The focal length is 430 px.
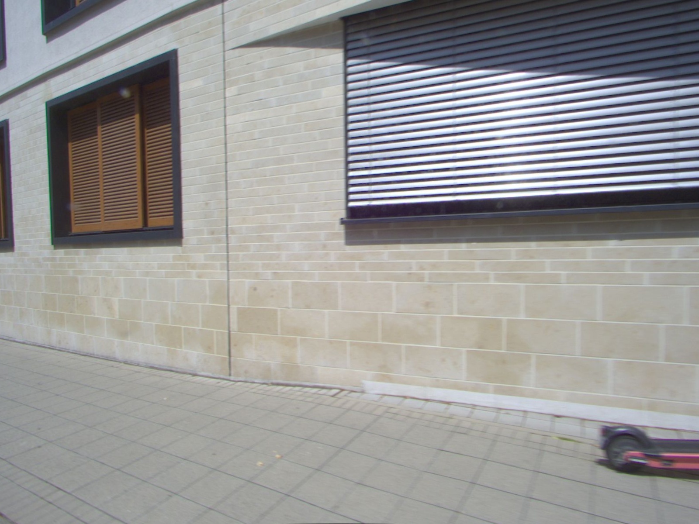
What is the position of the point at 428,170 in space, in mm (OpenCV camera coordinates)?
(689, -769, 3793)

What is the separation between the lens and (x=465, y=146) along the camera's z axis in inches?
144

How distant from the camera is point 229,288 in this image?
453cm

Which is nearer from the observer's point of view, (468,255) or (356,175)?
(468,255)

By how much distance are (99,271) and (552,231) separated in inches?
220

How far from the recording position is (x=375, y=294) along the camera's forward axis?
3.92 meters

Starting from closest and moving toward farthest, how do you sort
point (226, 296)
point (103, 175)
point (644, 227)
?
1. point (644, 227)
2. point (226, 296)
3. point (103, 175)

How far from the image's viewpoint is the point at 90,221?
247 inches

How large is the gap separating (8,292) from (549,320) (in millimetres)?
8506

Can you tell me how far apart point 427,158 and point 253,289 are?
213 cm

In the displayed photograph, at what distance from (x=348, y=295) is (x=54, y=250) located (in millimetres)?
5111

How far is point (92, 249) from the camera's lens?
19.2 ft

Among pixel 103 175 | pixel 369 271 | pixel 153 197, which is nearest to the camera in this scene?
pixel 369 271

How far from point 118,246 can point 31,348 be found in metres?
2.53

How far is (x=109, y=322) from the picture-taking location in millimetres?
5692

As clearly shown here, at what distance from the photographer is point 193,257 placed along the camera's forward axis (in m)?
4.82

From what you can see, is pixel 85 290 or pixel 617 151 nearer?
pixel 617 151

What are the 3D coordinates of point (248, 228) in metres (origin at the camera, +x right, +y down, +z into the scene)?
(-1.06, -0.34, 4.45)

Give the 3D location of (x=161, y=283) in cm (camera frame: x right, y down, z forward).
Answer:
(-227, 25, 510)

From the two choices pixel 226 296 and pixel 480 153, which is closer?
pixel 480 153

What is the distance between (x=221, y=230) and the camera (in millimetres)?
4592

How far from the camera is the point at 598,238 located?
3289 mm

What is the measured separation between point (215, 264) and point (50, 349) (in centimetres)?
374
